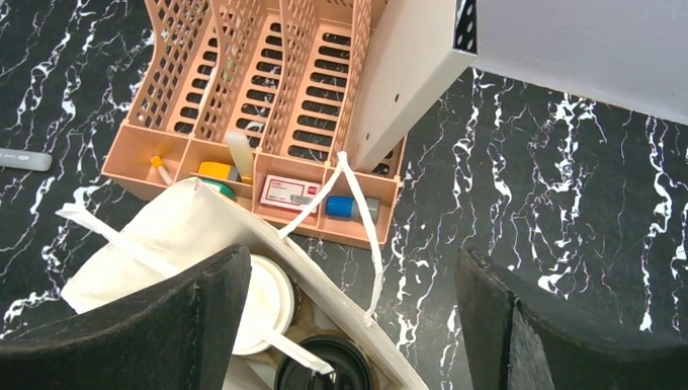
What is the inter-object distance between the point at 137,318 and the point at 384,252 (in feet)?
1.57

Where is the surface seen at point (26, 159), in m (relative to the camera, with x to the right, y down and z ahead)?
(-0.411, -0.046, 0.594)

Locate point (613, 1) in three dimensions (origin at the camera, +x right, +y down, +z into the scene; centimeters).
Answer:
(31.2, -22.4, 48.7)

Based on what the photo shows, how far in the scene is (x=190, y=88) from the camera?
63.2cm

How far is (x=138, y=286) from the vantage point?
0.30m

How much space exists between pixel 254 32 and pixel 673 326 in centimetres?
67.8

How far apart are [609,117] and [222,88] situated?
54.2 centimetres

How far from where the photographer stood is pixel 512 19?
55.7 cm

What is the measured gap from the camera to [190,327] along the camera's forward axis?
10.4 cm

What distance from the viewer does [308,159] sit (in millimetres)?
596

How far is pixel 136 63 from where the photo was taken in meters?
0.65

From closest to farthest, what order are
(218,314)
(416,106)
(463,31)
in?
(218,314) → (463,31) → (416,106)

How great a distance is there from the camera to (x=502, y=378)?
0.313 feet

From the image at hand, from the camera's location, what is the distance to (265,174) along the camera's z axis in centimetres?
54.2

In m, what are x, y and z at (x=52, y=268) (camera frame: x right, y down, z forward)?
(-0.358, 0.091, 0.557)

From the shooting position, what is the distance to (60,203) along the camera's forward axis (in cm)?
58.5

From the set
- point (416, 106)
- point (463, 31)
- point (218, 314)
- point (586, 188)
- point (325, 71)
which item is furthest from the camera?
point (325, 71)

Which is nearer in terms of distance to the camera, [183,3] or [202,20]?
[183,3]

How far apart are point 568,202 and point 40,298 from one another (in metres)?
0.68

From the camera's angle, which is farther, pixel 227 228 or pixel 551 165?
pixel 551 165

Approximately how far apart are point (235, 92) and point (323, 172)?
203mm

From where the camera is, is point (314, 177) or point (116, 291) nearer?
point (116, 291)

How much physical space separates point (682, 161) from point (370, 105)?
0.46 metres
